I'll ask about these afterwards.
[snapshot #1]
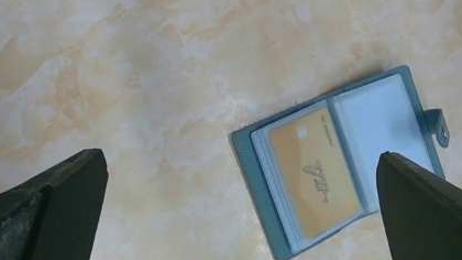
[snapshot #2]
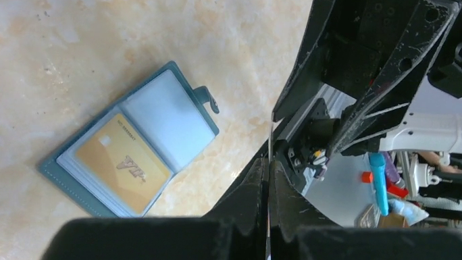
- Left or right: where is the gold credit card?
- Left
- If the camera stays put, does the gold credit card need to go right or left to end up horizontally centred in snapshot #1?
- Left
